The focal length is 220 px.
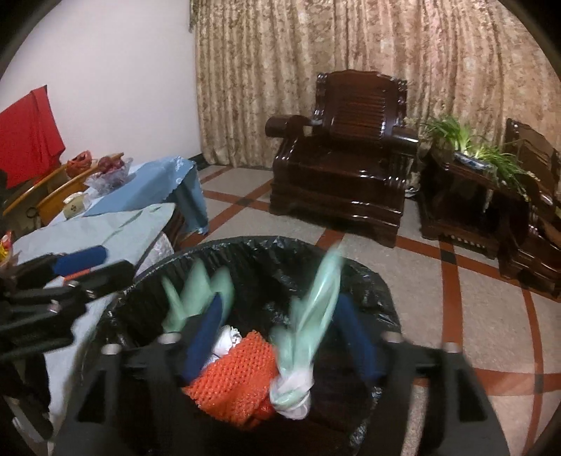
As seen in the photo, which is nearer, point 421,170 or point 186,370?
point 186,370

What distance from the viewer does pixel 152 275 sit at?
0.27 m

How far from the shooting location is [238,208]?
4.900 ft

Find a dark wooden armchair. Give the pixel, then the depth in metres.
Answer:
(344, 168), 1.078 metres

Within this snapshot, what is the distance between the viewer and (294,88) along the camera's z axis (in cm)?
161.0

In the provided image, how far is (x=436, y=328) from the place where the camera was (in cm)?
64.1

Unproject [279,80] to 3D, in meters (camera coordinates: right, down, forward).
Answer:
(-0.008, -1.481, 1.609)

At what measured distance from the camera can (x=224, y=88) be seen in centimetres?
185.4

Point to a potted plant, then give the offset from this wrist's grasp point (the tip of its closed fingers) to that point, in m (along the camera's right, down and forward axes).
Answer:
(452, 135), offset (1.055, -0.679, 0.762)

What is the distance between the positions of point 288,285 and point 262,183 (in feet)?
5.42

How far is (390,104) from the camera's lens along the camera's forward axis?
1158mm

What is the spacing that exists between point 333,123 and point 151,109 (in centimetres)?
176.9

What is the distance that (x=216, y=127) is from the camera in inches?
85.65

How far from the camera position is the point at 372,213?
1040mm

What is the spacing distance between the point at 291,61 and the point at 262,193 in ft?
4.20

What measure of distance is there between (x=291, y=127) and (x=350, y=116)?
584 mm

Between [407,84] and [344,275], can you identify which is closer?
[344,275]

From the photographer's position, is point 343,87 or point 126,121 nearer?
point 343,87

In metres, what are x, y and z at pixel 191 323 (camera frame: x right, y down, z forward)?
(-0.042, 0.039, 0.090)
